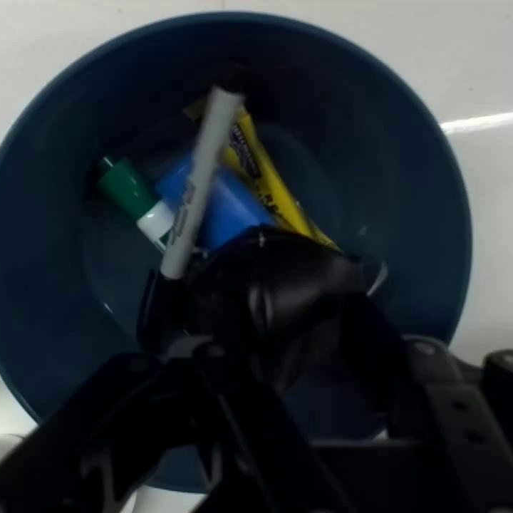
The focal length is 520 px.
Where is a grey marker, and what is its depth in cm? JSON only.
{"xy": [199, 185], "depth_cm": 20.1}
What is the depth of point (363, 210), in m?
0.228
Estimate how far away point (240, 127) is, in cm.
20.9
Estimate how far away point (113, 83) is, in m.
0.174
